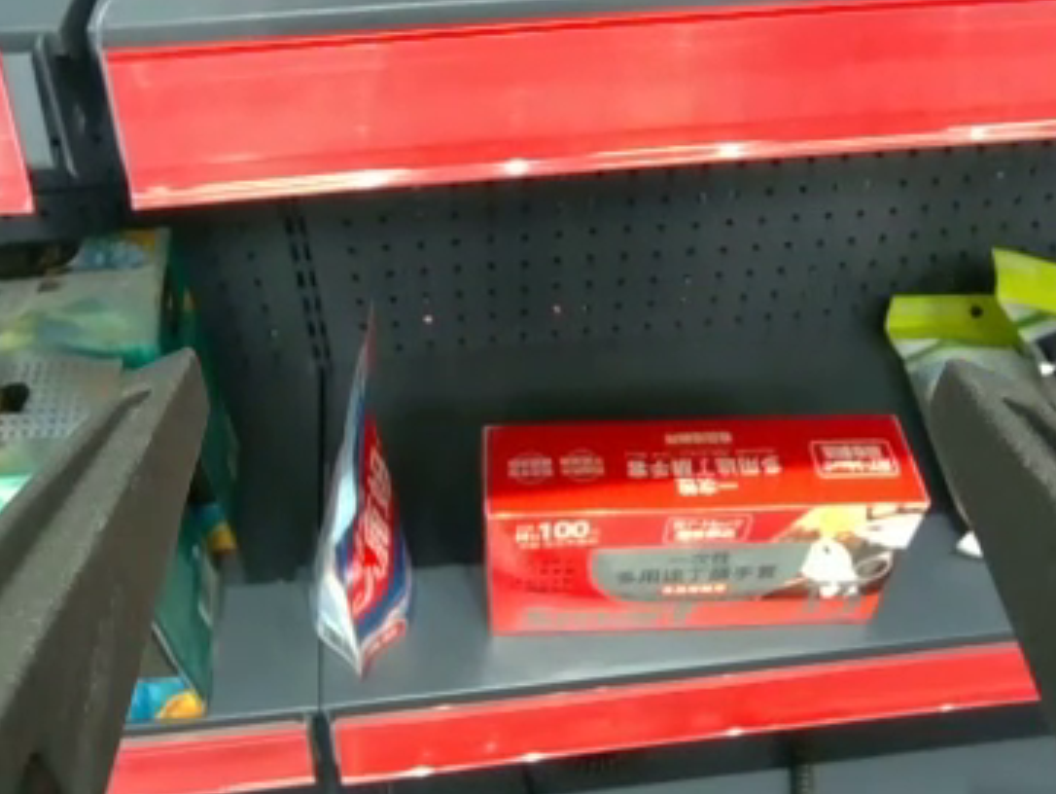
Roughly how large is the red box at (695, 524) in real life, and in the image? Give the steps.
Real size ≈ 23.3 cm
Edge pixels: (488, 530), (917, 518)
Size in pixels = √((917 - 488)² + (530 - 518)²) = 429 px
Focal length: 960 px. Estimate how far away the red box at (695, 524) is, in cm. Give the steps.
Depth = focal length · real size / size in pixels = 960 · 23.3 / 429 = 52.1 cm
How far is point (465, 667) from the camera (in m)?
0.580
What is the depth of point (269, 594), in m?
0.615
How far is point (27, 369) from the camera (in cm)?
45.9
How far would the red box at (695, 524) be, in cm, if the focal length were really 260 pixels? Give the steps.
Depth = focal length · real size / size in pixels = 260 · 23.3 / 429 = 14.1 cm
